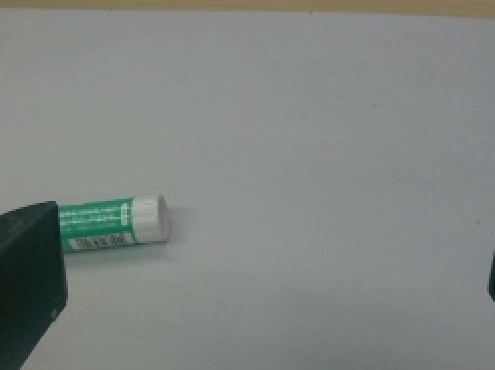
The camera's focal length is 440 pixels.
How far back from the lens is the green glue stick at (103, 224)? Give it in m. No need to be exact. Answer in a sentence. The green glue stick at (103, 224) sits about 0.22 m away.
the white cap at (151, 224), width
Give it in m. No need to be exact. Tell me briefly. The white cap at (151, 224): about 0.02 m.
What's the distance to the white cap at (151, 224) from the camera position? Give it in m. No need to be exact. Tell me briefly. Roughly 0.22 m from the viewpoint.
